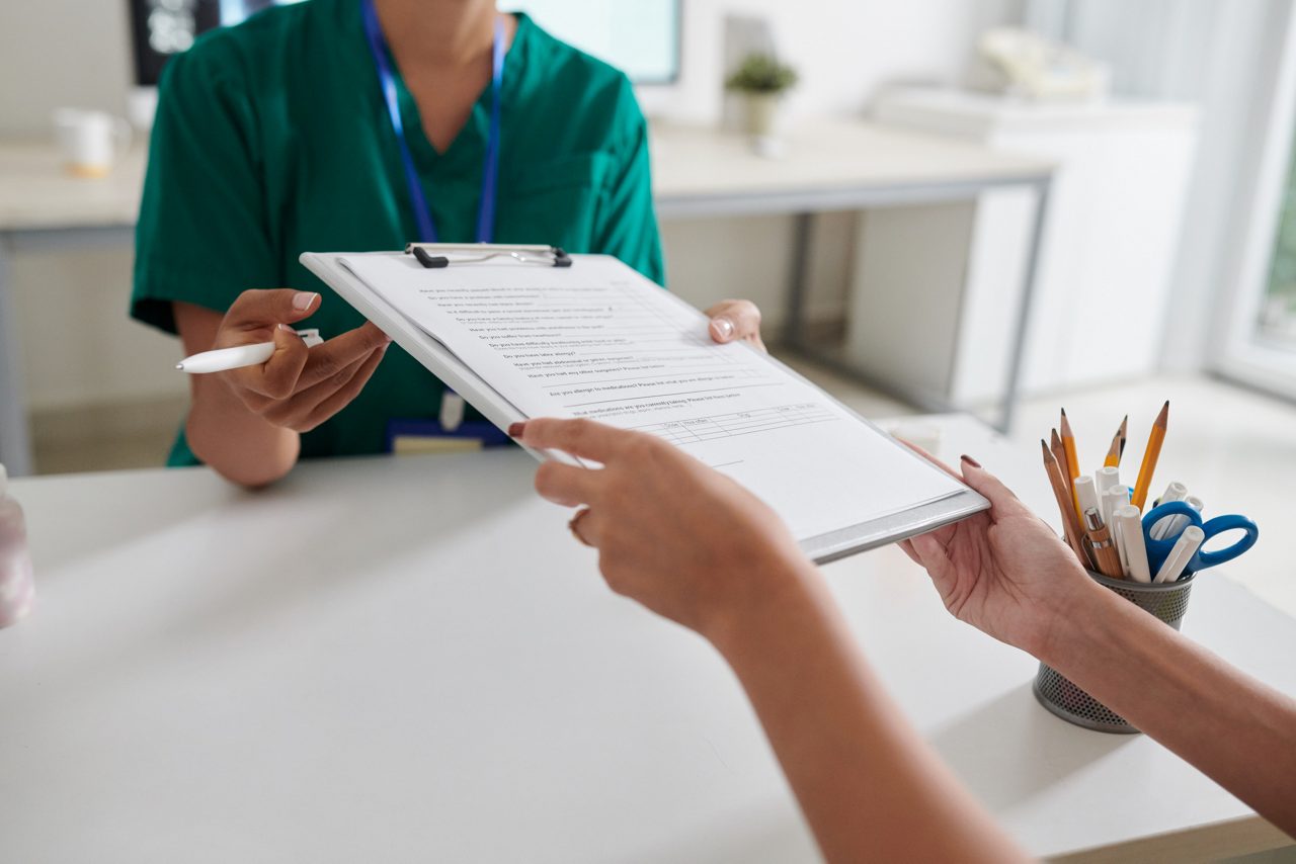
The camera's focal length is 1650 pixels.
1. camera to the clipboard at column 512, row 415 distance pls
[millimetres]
795 mm
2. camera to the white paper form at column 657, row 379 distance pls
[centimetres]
87.5 cm
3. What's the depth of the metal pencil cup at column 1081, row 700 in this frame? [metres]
0.858 m
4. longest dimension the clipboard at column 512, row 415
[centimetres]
35.7 cm
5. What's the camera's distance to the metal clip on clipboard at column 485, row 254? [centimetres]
97.7 cm
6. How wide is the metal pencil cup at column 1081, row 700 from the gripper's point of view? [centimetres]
8.5 cm
